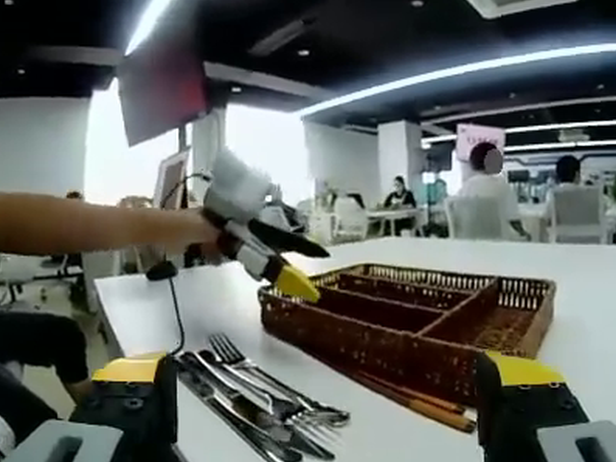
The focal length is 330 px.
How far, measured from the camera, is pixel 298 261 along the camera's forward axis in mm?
946

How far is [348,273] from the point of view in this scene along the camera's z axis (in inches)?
21.42

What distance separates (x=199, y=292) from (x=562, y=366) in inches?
24.16

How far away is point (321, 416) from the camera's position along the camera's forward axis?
0.234 meters

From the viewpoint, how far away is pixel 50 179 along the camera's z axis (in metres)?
3.163

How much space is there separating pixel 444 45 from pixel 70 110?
4.791 metres

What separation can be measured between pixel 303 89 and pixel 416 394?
493.0cm

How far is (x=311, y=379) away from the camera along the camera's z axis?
0.299 metres

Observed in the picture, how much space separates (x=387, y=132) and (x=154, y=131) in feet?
18.019

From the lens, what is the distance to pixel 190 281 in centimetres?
71.9

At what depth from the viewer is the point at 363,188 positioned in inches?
243.13

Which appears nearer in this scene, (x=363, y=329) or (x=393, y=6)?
(x=363, y=329)

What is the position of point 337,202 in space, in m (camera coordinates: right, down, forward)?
(0.366, -0.359, 4.061)

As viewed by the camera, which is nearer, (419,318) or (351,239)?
(419,318)

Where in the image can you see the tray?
[427, 323]

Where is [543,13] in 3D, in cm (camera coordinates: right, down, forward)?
(207.6, -191.6, 184.5)

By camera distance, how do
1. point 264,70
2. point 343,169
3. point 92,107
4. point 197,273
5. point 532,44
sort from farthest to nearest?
point 343,169
point 264,70
point 92,107
point 532,44
point 197,273

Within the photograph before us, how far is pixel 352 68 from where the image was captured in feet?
13.417
